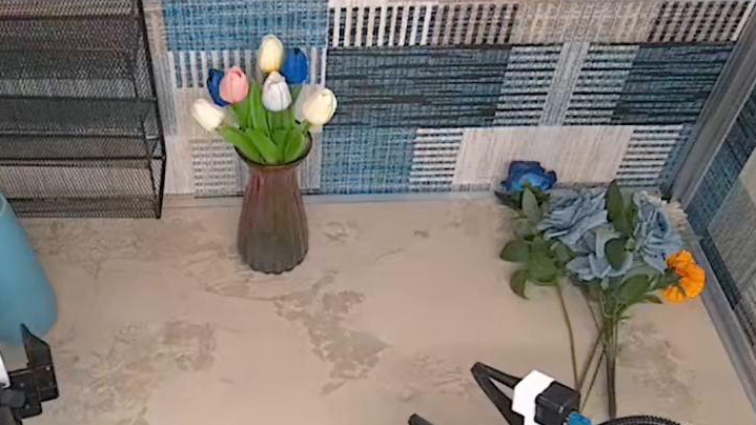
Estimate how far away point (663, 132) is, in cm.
121.2
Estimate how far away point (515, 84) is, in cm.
114.7
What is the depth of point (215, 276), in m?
1.15
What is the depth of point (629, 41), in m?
1.09
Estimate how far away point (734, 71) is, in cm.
109.9
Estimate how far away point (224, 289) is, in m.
1.13
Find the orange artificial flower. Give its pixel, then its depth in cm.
(690, 281), 109.8 cm
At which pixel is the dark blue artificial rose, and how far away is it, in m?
(523, 175), 1.210 m
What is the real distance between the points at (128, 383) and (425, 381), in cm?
38.5
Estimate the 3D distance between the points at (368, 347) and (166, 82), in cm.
46.4
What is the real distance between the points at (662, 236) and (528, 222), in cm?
18.9
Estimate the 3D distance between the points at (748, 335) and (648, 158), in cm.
30.5
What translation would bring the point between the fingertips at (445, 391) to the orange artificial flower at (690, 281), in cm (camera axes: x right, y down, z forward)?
40.7, -10.7, 31.5
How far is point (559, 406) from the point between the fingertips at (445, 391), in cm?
14.4
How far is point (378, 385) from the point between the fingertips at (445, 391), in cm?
23.3
